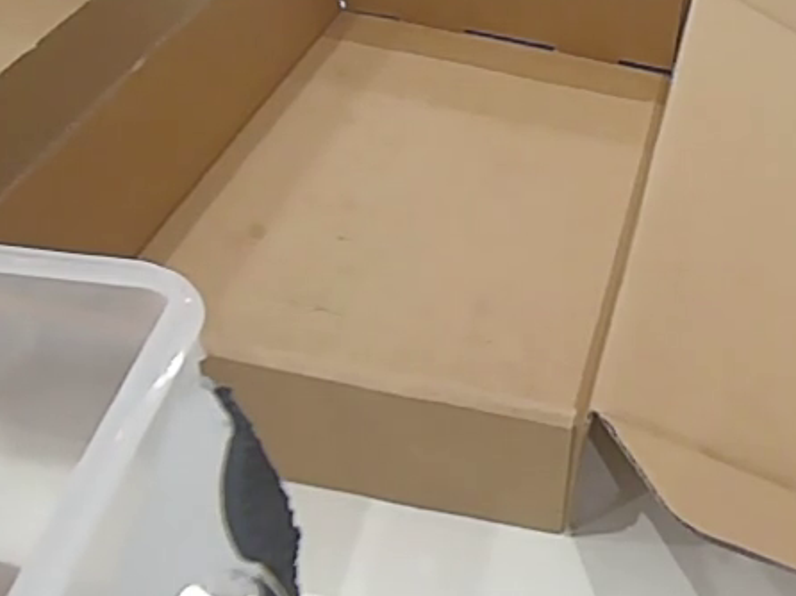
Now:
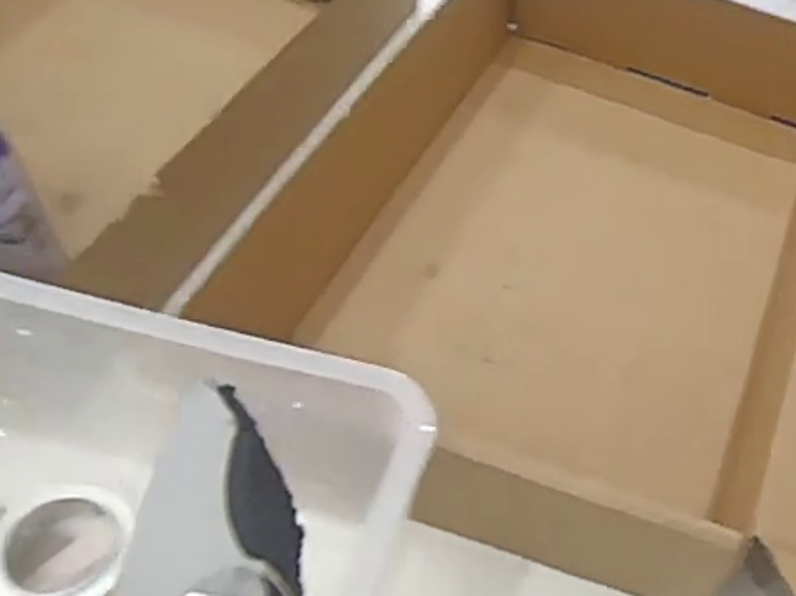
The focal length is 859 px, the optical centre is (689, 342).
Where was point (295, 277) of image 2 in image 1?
[98, 239]
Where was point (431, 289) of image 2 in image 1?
[258, 247]
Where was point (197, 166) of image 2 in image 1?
out of view
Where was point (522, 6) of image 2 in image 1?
out of view
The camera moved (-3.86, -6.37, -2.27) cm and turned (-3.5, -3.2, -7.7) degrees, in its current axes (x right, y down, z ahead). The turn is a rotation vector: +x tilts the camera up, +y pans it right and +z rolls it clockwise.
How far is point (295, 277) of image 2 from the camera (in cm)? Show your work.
Match in image 1: (98, 239)
Lens distortion: too large to triangulate
Estimated depth ≈ 36.1 cm
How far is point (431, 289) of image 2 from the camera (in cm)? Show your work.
Match in image 1: (258, 247)
Lens distortion: too large to triangulate
Estimated depth ≈ 39.9 cm
